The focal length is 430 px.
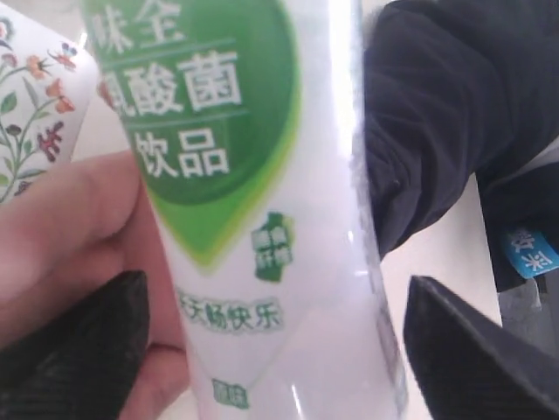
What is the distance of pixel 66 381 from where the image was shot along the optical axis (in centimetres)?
7.6

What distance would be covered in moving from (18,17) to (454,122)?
10.18 inches

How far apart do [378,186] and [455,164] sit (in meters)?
0.081

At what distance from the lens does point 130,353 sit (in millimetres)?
105

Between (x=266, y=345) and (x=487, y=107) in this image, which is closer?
(x=266, y=345)

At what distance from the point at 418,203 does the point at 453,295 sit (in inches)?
6.94

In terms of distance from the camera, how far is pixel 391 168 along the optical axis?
0.837 feet

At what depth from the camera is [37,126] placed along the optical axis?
13.6 cm

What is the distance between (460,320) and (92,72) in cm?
13.9

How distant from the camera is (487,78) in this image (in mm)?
344

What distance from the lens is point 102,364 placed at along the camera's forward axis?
9.1 centimetres

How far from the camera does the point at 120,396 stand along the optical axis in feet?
0.330

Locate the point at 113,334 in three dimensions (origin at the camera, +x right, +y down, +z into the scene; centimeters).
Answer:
(-3.6, 3.2, 9.6)

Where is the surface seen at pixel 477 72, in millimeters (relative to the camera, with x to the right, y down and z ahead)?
(154, -91, 335)

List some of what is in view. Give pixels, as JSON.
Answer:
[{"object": "green-white label", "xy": [262, 219]}]

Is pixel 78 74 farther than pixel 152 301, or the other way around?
pixel 78 74

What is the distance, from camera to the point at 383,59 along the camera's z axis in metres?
0.319

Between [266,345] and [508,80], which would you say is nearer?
[266,345]
